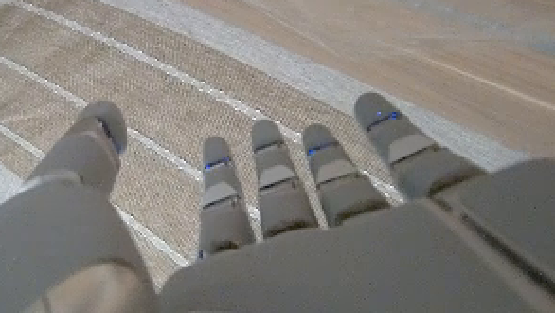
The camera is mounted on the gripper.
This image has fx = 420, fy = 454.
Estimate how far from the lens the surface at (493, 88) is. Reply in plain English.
38.6 cm or so.

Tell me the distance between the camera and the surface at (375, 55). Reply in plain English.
Roughly 44.4 cm from the viewpoint.

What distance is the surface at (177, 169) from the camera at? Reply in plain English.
Its depth is about 57.8 cm.

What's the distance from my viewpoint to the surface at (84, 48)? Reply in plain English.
62.9 cm from the camera.

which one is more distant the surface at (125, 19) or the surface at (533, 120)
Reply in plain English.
The surface at (125, 19), by depth.

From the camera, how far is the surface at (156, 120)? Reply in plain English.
59.2 cm, roughly.

